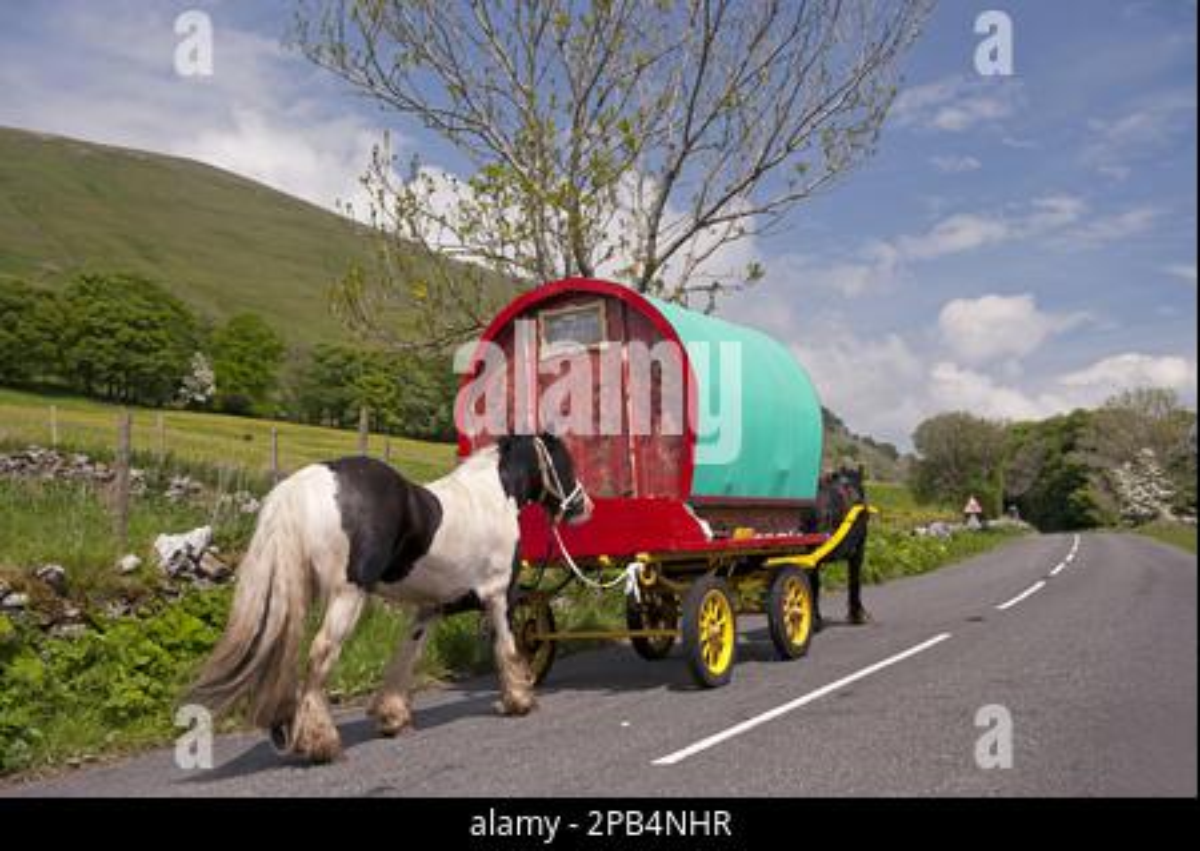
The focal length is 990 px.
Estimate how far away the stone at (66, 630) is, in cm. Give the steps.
Endpoints: (49, 630), (88, 630)
True span ≈ 34.0 cm
Apparent span = 88 − 49 = 39 px
Depth = focal length × true span ÷ apparent span = 990 × 34.0 ÷ 39 = 863.1 cm
